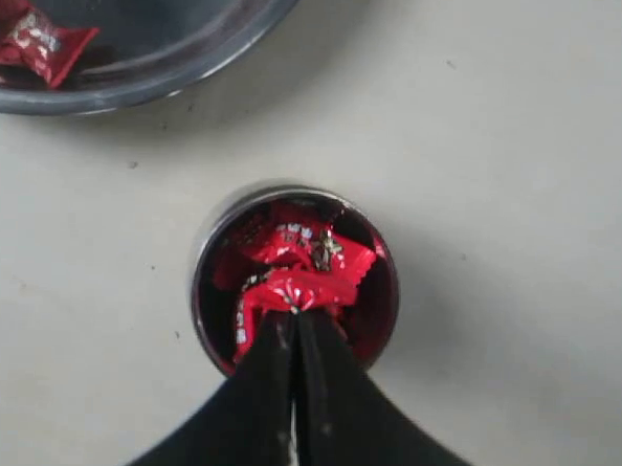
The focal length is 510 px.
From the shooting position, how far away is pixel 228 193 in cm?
23.6

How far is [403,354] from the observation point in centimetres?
25.5

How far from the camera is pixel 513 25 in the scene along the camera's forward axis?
249mm

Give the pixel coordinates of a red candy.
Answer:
(308,287)

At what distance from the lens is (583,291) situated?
266 millimetres

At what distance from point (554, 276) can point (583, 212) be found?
3.6 cm

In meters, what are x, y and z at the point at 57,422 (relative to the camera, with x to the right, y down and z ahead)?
(-0.112, 0.084, 0.233)

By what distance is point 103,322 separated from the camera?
0.23 metres

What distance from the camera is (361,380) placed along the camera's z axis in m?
0.09

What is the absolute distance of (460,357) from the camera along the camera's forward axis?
26.0 centimetres

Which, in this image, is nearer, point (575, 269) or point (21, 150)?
point (21, 150)

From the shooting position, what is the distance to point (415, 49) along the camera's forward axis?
24.3 cm

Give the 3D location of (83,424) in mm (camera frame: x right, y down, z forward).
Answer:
(-101, 85, 235)

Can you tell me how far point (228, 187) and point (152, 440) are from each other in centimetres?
12.0

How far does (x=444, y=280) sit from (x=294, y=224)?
10.5 cm

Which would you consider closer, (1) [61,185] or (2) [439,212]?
(1) [61,185]

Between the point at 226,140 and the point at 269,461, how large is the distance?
0.19 meters

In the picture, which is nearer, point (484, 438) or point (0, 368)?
point (0, 368)
